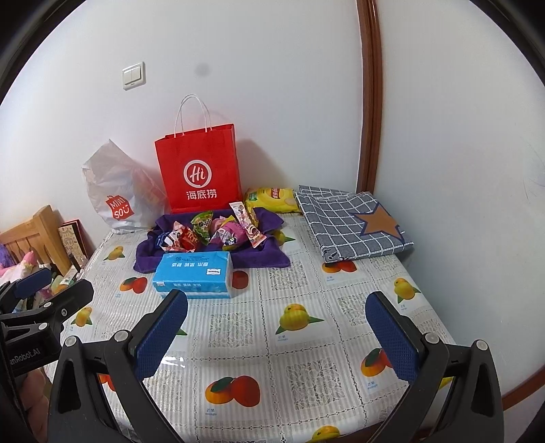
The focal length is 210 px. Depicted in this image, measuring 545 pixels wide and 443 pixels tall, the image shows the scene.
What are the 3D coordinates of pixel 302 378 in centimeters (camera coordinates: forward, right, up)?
(25.9, 3.9, -22.1)

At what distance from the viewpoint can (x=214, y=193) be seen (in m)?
0.583

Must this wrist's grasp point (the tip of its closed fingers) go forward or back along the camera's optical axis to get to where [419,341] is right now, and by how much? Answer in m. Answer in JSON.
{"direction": "back", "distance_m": 0.068}

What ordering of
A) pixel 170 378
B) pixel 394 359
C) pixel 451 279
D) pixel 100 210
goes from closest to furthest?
pixel 394 359 < pixel 170 378 < pixel 451 279 < pixel 100 210

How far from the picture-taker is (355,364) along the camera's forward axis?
0.885ft

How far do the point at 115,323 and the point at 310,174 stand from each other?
0.736m

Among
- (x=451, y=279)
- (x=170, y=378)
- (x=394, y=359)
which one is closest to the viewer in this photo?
(x=394, y=359)

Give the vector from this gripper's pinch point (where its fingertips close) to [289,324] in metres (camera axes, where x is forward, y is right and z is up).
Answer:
(0.212, 0.020, -0.125)

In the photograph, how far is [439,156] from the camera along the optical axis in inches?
14.34

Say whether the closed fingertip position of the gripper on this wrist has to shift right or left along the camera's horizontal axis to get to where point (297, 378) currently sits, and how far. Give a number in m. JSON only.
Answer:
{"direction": "right", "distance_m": 0.030}

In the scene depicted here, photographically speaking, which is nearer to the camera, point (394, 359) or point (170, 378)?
point (394, 359)

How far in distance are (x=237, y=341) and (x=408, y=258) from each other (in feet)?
1.730

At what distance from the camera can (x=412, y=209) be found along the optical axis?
510 mm

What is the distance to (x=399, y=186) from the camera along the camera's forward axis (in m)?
0.561

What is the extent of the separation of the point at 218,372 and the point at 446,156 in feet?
2.058

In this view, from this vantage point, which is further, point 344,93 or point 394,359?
point 344,93

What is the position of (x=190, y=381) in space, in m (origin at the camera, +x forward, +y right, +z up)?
(0.246, -0.135, -0.234)

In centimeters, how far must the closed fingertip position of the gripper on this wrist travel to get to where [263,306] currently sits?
27.0

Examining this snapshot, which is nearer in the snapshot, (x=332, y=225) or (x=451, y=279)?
(x=451, y=279)

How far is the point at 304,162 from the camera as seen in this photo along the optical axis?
0.703 metres

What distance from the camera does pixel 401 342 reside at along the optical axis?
68mm

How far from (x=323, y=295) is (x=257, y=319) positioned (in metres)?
0.136

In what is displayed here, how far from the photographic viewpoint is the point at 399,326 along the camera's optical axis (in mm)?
74

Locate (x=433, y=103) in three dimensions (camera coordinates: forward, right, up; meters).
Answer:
(0.331, 0.382, 0.315)

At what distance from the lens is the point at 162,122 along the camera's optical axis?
0.544 m

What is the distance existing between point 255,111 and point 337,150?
1.037 ft

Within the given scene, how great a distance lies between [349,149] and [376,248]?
1.339ft
